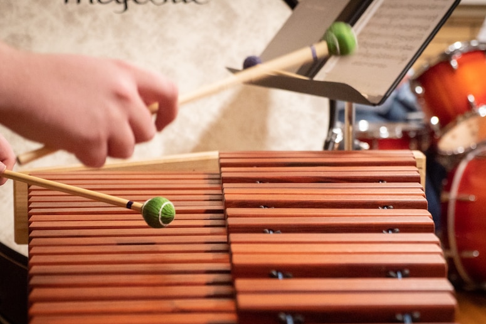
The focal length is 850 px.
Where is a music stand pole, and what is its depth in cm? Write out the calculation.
Pixel: (348, 125)
Edges: (348, 150), (349, 102)
Apparent size = √((349 - 348)² + (150 - 102)²) = 48 px
Actual size ≈ 12.8 cm
Distance from the camera = focal length × actual size / apparent size = 850 × 12.8 / 48 = 226.7 cm
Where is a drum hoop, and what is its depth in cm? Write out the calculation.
Pixel: (453, 211)
Edges: (464, 280), (468, 154)
Apparent size = √((468 - 464)² + (280 - 154)²) = 126 px
Actual size ≈ 45.9 cm
Distance from the camera = focal length × actual size / apparent size = 850 × 45.9 / 126 = 309.6 cm
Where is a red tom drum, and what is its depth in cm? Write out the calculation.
Pixel: (464, 98)
Edges: (452, 45), (476, 147)
Apparent size = √((476 - 452)² + (147 - 45)²) = 105 px
Actual size ≈ 38.8 cm
Distance from the camera = focal length × actual size / apparent size = 850 × 38.8 / 105 = 314.1 cm
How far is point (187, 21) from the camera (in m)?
2.59
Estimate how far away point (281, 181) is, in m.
1.91
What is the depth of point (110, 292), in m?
1.67
